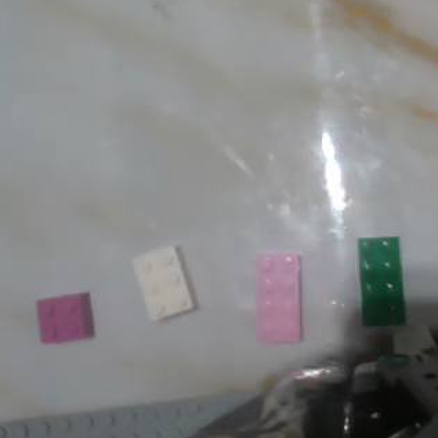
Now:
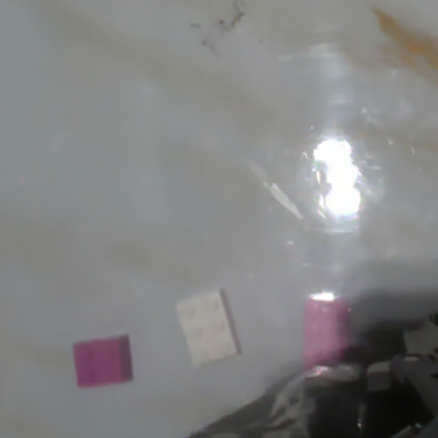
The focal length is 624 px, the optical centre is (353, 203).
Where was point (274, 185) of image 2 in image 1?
[228, 147]
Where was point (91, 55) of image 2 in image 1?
[45, 24]
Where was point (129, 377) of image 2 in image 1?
[90, 334]
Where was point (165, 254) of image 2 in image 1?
[122, 214]
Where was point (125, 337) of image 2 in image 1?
[85, 294]
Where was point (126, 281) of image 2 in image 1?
[85, 240]
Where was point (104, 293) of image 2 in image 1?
[64, 252]
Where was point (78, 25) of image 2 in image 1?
out of view
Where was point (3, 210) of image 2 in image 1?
out of view
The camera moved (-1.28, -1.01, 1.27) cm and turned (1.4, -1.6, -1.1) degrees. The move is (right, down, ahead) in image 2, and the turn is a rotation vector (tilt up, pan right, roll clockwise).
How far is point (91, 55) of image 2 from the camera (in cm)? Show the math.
Same point in image 1: (45, 24)
Lens distortion: small
Corrected for the turn = (45, 24) rotated by (-1.4, 1.6, 1.1) degrees = (72, 37)
Disparity in x = 72 - 91 = -19 px
Pixels from centre = 72 - 353 = -281 px
Depth = (focal length · move right - pixels from centre · move ahead) / disparity = (624 · (-1.28) - (-281) · 1.27) / (-19) = (-798.72 - (-356.87)) / (-19) = -441.85 / (-19) = 23.3 cm
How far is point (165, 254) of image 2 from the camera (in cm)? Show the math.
Same point in image 1: (122, 214)
Lens distortion: small
Corrected for the turn = (122, 214) rotated by (-1.4, 1.6, 1.1) degrees = (141, 225)
Disparity in y = 225 - 254 = -29 px
Pixels from centre = 225 - 203 = 22 px
Depth = (focal length · move down - pixels from centre · move ahead) / disparity = (624 · (-1.01) - 22 · 1.27) / (-29) = (-630.24 - 27.94) / (-29) = -658.18 / (-29) = 22.7 cm
